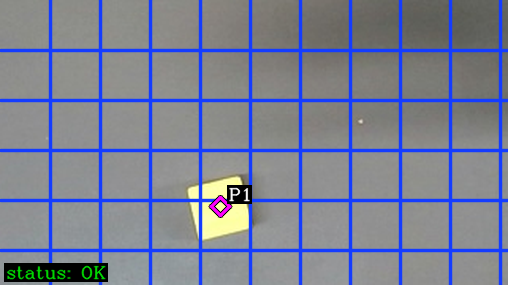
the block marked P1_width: 5.7 cm
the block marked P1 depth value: 56.5 cm
